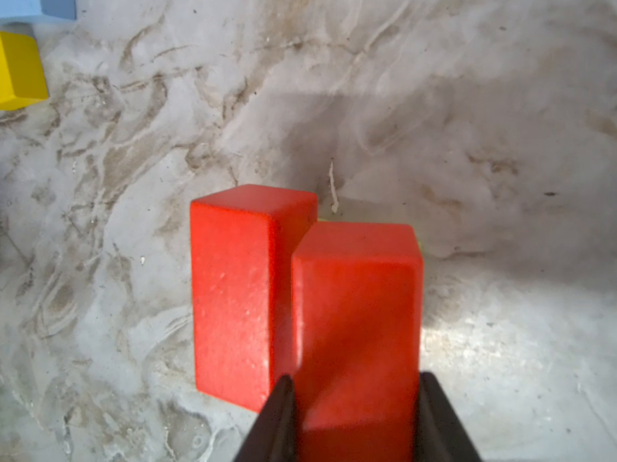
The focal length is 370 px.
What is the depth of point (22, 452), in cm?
25.4
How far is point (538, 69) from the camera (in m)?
0.111
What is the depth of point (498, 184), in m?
0.120
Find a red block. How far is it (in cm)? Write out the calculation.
Pixel: (354, 262)
Edge pixels: (297, 364), (418, 367)
Span in the image = √((418 − 297)² + (367 − 364)²) = 121 px
Actual span ≈ 2.7 cm
Distance = focal length × actual span / span in the image = 370 × 2.7 / 121 = 8.3 cm
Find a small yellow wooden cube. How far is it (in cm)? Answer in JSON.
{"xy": [5, 64], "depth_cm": 17.4}
